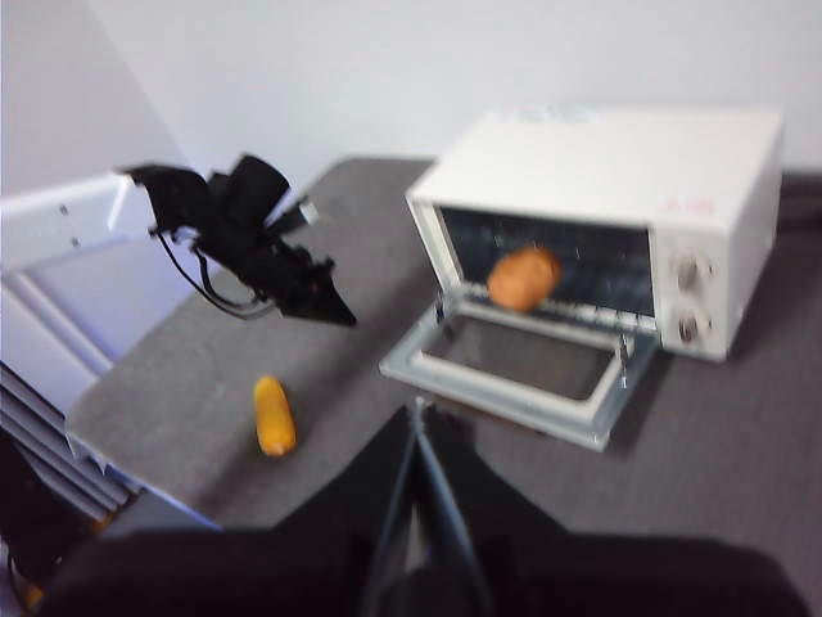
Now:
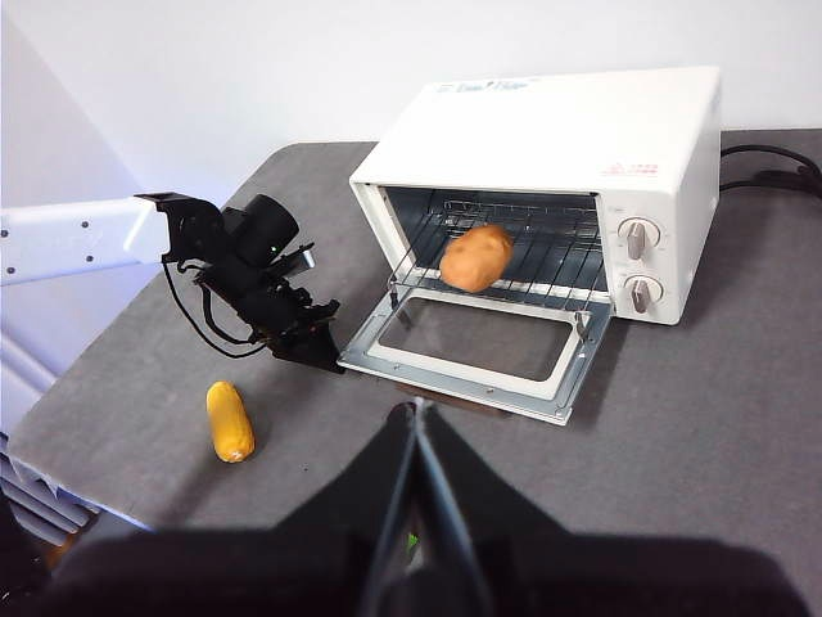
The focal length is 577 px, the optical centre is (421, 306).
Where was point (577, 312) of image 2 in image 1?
[621, 337]
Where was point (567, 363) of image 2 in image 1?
[607, 387]
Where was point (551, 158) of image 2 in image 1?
[607, 186]
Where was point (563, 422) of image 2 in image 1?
[600, 445]
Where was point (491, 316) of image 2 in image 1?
[534, 336]
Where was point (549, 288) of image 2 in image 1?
[594, 314]
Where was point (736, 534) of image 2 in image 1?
hidden
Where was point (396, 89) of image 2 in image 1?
[456, 109]
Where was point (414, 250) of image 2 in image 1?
[463, 266]
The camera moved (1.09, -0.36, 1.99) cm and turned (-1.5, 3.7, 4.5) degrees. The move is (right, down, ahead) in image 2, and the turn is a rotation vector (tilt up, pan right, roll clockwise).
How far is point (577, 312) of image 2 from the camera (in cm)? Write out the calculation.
In image 1: (621, 337)
Lens distortion: small
With the camera's turn undone = (621, 337) rotated by (1.5, -3.7, -4.5) degrees = (581, 307)
Shift in y = 307 - 312 = -5 px, too small to triangulate
Depth: about 63.4 cm
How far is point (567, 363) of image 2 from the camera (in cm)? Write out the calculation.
In image 1: (607, 387)
Lens distortion: small
With the camera's turn undone = (607, 387) rotated by (1.5, -3.7, -4.5) degrees = (571, 357)
Shift in y = 357 - 363 = -6 px, too small to triangulate
Depth: about 60.3 cm
